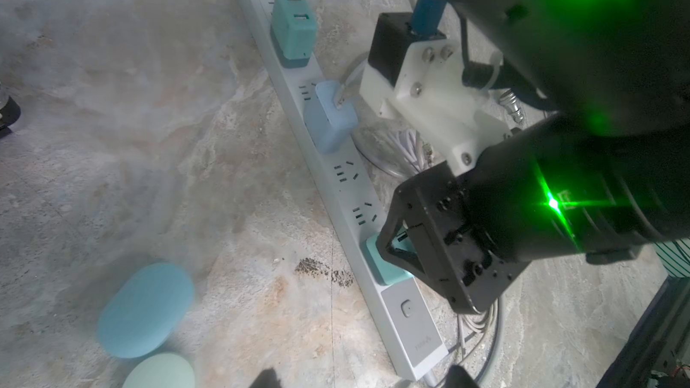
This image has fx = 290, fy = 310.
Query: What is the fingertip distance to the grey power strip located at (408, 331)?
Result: 17.2 centimetres
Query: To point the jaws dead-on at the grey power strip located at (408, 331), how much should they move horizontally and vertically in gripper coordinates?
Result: right: 4.2 centimetres, down: 11.5 centimetres
